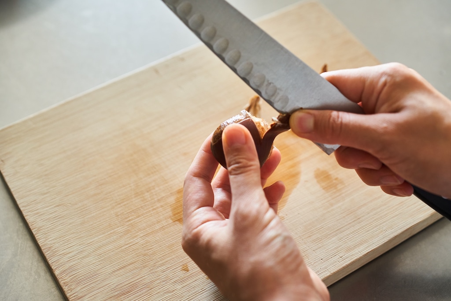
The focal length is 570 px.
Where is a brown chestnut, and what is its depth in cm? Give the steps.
Position in the image: (256, 131)
Opposite edges: (210, 145), (289, 125)
Apparent size = √((289 - 210)² + (145 - 125)²) = 81 px
True size ≈ 5.2 cm
Depth = focal length × true size / apparent size = 570 × 5.2 / 81 = 36.6 cm
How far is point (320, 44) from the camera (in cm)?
49.9
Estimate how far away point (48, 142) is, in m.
0.439
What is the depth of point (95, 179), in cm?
42.2
